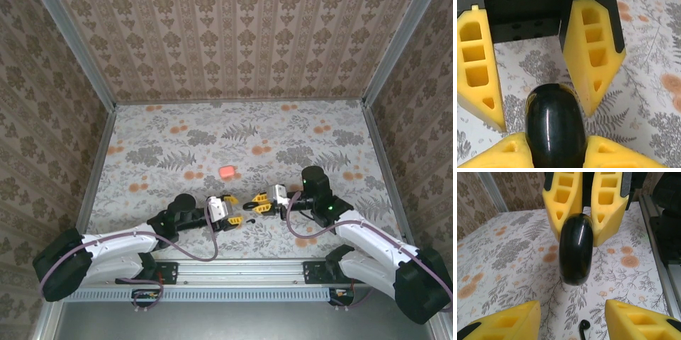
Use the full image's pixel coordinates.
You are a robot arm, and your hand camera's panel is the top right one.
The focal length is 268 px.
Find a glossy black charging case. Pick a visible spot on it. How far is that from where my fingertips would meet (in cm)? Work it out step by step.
Where the fingertips would meet: pixel (557, 151), depth ≈ 9.3 cm
Glossy black charging case: pixel (554, 139), depth ≈ 8.0 cm
Ahead = object depth - fingertip depth = 8.0 - 9.3 = -1.3 cm
Right of the fingertips ≈ -0.1 cm
Down from the fingertips ≈ -0.9 cm
Distance = √(ahead² + right² + down²) = √((-1.3)² + (-0.1)² + (-0.9)²) = 1.6 cm
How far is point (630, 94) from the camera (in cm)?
37.2
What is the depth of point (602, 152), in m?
0.081
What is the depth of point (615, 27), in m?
0.151
